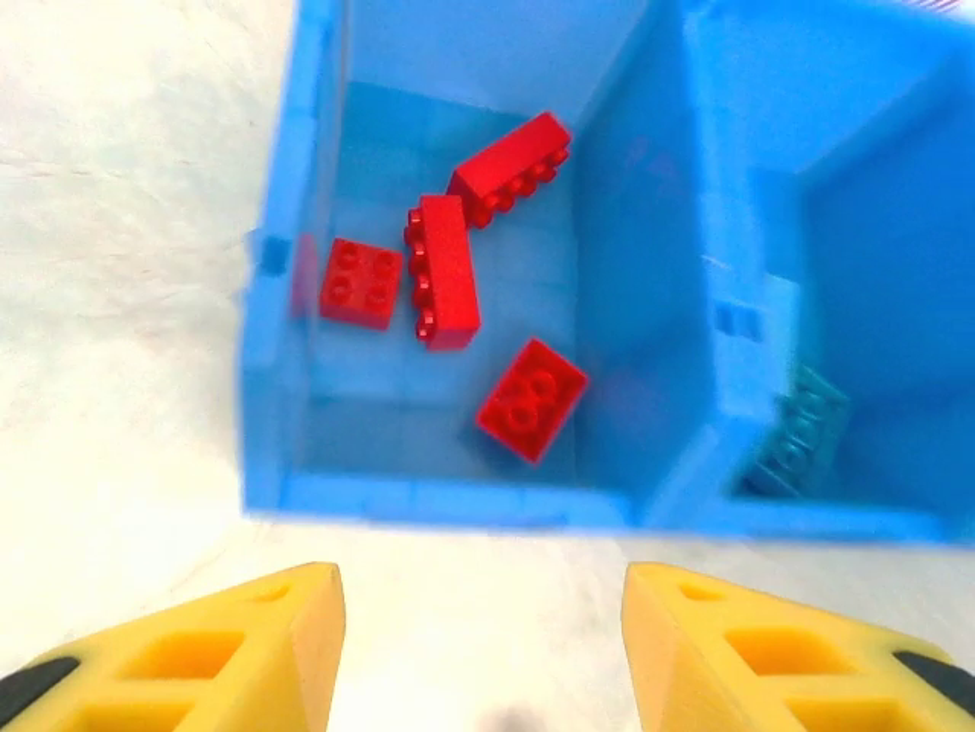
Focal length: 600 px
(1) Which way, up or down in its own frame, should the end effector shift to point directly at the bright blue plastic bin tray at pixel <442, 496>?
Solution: Down
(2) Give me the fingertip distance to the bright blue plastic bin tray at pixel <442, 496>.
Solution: About 0.119 m
